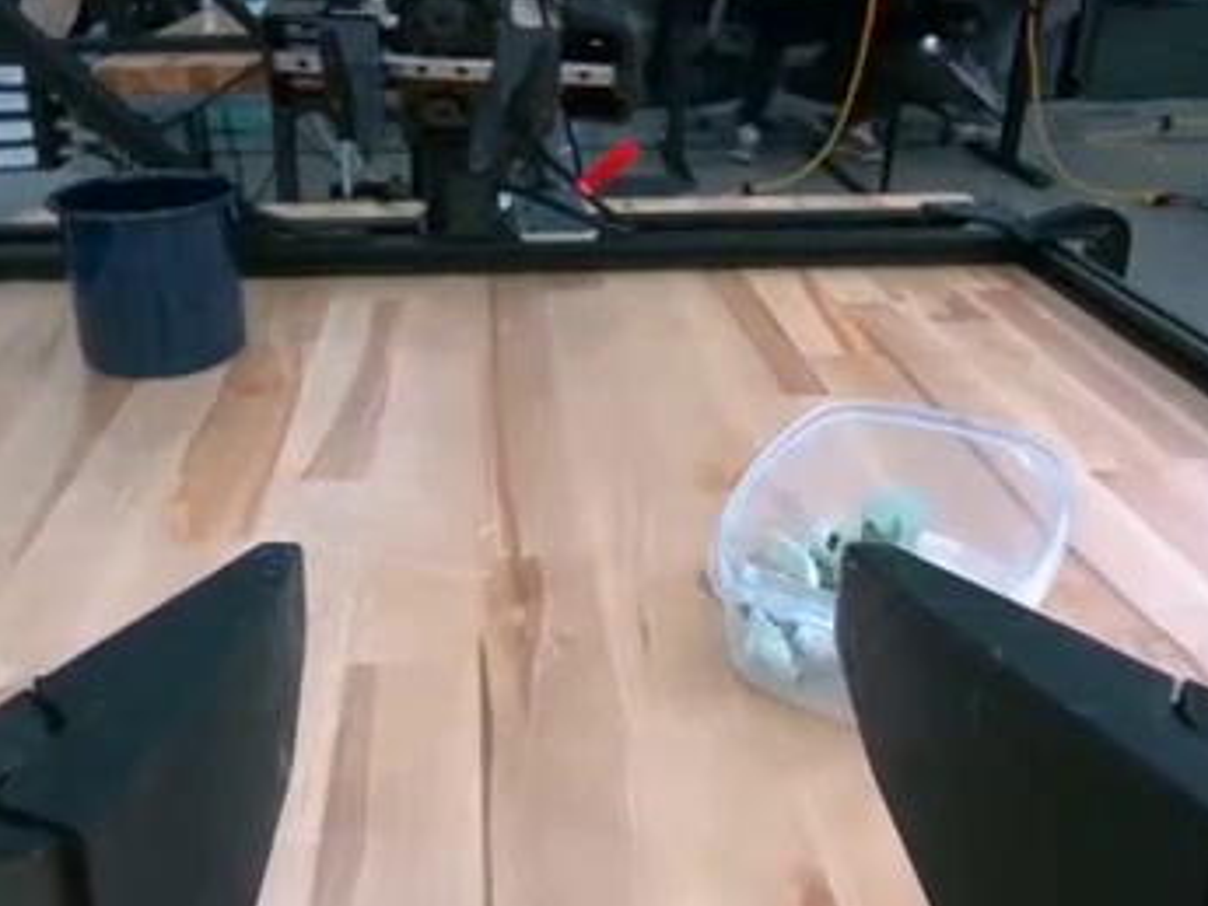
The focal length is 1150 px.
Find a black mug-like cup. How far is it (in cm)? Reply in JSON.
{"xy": [152, 274], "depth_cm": 57.8}
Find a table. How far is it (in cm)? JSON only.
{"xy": [491, 522], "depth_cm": 46.0}
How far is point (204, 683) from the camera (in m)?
0.076
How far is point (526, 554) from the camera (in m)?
0.438
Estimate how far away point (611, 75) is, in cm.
58.6
